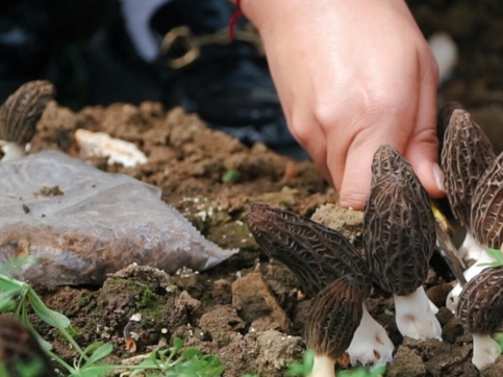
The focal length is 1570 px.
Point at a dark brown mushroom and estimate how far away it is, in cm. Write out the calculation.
Location: (401, 241)
Edges: (386, 145), (418, 338)
Apparent size = √((418 − 386)² + (338 − 145)²) = 196 px
Actual size ≈ 7.9 cm
Depth = focal length × actual size / apparent size = 1570 × 7.9 / 196 = 63.3 cm
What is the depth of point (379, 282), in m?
0.64
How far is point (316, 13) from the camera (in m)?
0.74
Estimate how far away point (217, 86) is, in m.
0.99
